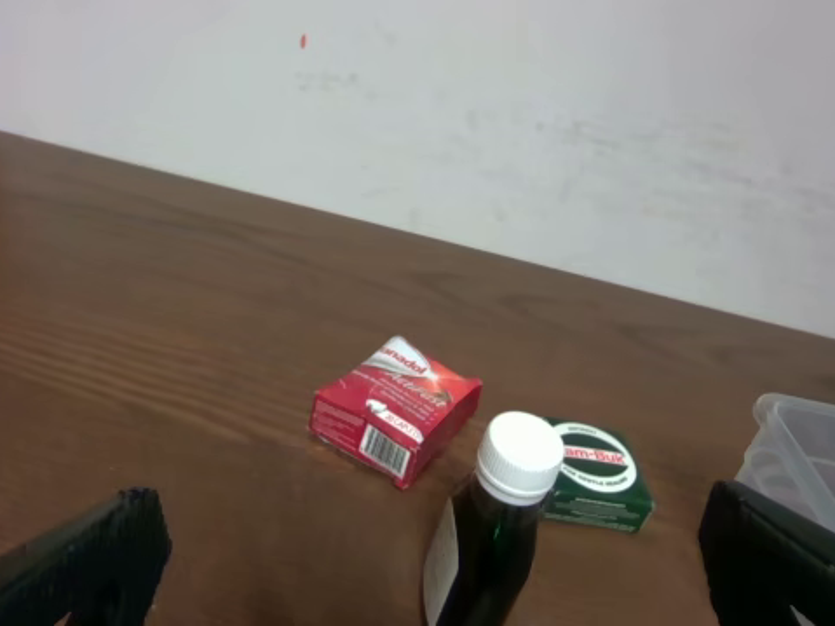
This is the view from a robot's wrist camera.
Relative to the green packet near column 600, row 496, is the camera's pointing error a leftward one? yes
Moving the green packet near column 600, row 496 which way, right or left, would make it less off-centre in the picture? left
Does the green packet near column 600, row 496 miss out on being the more distant of it and the bottle near column 483, row 541 from the lens? no
